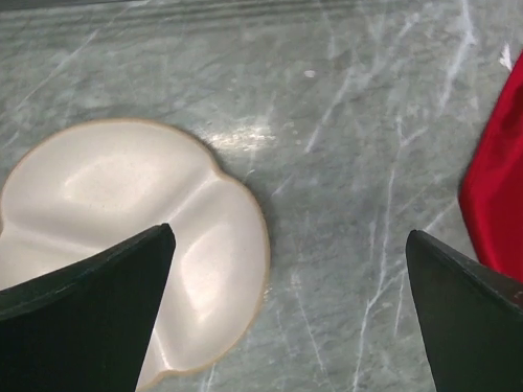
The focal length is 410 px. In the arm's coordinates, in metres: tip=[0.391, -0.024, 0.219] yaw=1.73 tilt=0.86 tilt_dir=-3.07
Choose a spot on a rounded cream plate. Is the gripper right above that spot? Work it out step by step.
Rounded cream plate: at (107, 180)
Spot straight below the gripper: (274, 202)
Gap right in the image: about -0.134 m
Gap up in the image: about 0.018 m
Image right, in the arm's axes = (cos(yaw), sin(yaw)) = (cos(1.73), sin(1.73)) = (-0.159, 0.987)
Image up, in the arm's axes = (-sin(yaw), cos(yaw)) = (-0.987, -0.159)
Move = gap right * image right + gap up * image up = -0.134 * (-0.159, 0.987) + 0.018 * (-0.987, -0.159) = (0.004, -0.135) m
New position = tip + move = (0.391, -0.024) + (0.004, -0.135) = (0.395, -0.159) m
Length of the move = sqrt(0.004^2 + (-0.135)^2) = 0.135 m
Lined up (within 0.02 m)? 0.135 >= 0.02, so no
